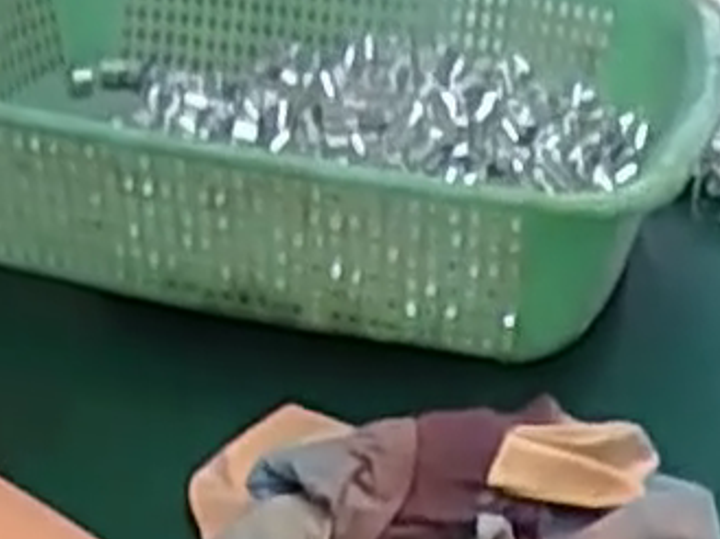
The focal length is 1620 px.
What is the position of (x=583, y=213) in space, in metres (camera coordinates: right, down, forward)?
(0.064, -0.016, 0.467)

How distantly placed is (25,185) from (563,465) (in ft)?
0.657

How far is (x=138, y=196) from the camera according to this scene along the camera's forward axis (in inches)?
20.32

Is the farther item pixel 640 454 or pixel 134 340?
pixel 134 340

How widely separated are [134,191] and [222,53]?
22.0cm

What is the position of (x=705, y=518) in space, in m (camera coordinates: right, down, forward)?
(0.093, 0.067, 0.434)

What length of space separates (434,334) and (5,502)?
19.2 cm

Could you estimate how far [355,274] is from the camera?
0.516 metres

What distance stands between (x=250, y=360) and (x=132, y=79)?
19.7 cm

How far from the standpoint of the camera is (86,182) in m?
0.519

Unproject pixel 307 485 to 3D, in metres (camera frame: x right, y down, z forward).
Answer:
(-0.014, 0.058, 0.436)

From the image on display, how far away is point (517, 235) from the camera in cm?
48.0

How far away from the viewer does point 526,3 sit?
26.22 inches

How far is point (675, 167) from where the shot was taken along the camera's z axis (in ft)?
1.588

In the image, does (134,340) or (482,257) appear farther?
(134,340)

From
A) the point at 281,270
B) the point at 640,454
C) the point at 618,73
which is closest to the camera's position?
the point at 640,454

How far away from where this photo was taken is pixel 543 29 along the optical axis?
2.205 feet

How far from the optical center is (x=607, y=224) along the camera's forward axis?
0.474 metres

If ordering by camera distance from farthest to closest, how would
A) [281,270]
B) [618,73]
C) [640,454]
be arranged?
[618,73] > [281,270] > [640,454]

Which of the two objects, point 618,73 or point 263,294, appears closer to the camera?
point 263,294

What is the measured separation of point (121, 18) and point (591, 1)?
209 millimetres

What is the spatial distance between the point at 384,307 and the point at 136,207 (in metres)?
0.086

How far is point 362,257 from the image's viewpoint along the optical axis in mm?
512
